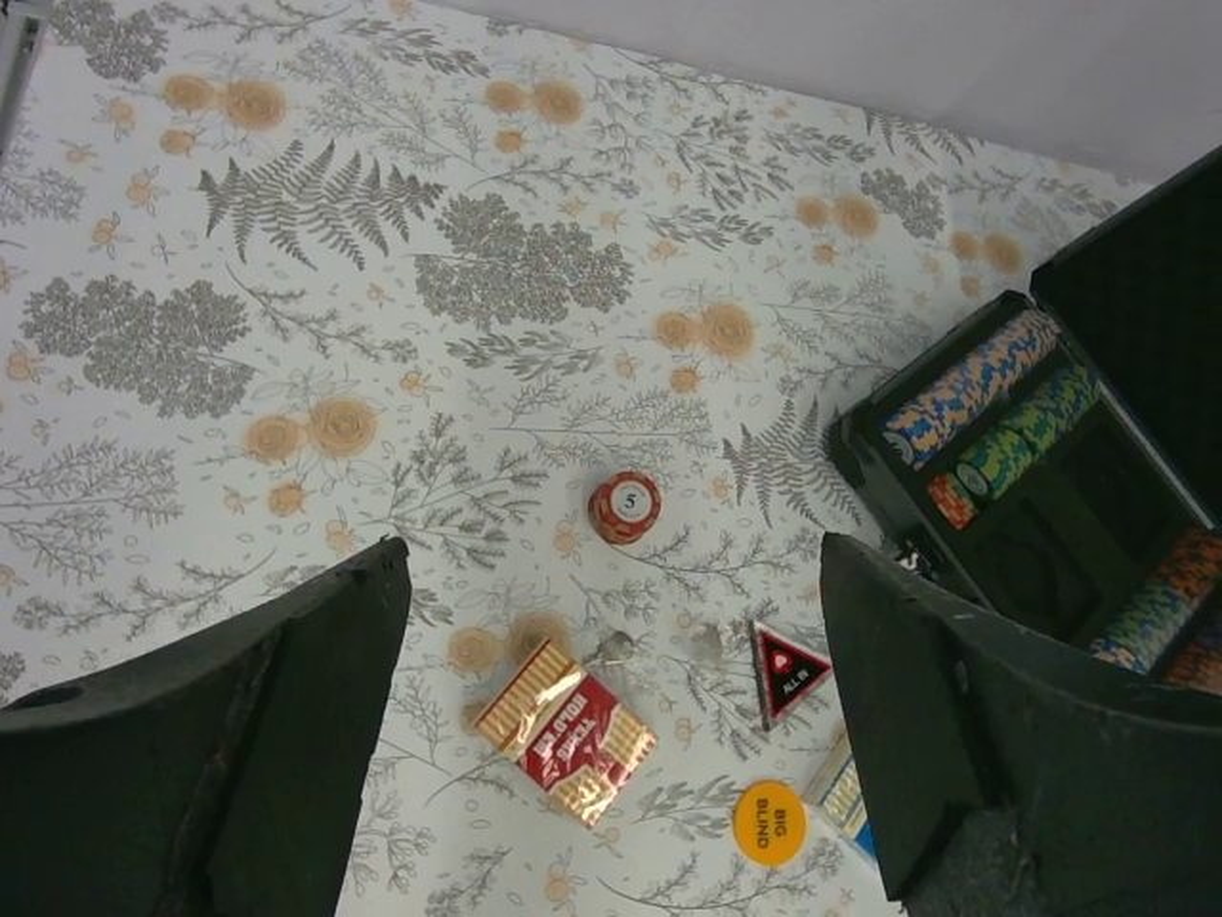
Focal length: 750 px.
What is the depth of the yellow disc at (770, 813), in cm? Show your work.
Physical size ≈ 4.9 cm
Endpoints: (770, 782), (770, 866)
Size in the image = 866 - 782 = 84 px
Depth = focal length · physical size / size in the image = 750 · 4.9 / 84 = 43.8 cm
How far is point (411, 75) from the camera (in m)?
0.546
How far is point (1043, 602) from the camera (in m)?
0.518
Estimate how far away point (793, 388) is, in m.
0.561
